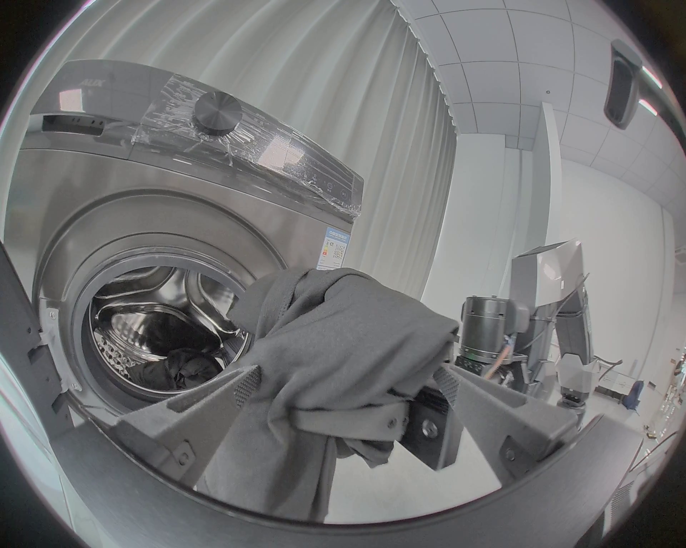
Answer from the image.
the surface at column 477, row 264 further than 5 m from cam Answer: No
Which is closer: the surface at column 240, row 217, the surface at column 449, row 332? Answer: The surface at column 449, row 332 is the nearer one.
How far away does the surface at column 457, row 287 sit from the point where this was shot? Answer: Its depth is about 2.15 m.
